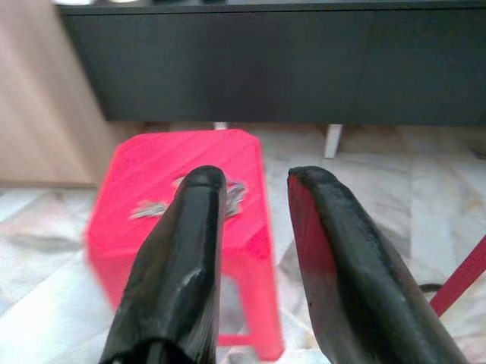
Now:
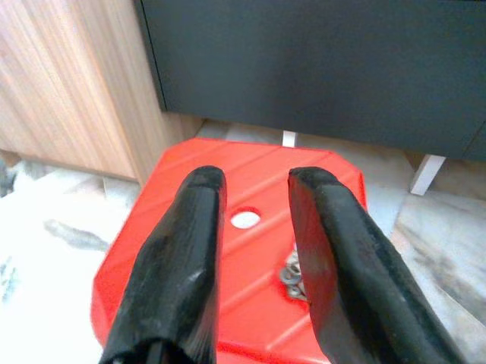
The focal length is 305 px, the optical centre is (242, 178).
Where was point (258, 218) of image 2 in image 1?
hidden
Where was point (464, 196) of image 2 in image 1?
[362, 152]
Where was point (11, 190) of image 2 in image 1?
out of view
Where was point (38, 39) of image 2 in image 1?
out of view
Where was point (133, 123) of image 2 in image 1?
[82, 133]
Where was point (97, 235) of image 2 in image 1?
[65, 238]
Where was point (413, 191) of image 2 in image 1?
[326, 155]
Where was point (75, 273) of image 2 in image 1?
[52, 273]
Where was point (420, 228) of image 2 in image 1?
hidden
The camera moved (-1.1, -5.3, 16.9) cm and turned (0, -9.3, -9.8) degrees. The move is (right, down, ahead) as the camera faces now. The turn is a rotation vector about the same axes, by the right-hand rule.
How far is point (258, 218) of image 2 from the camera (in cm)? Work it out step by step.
Same point in image 1: hidden, so can't triangulate
Depth ≈ 31.9 cm
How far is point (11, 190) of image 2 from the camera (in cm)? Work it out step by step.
Same point in image 1: out of view, so can't triangulate
Depth ≈ 96.1 cm
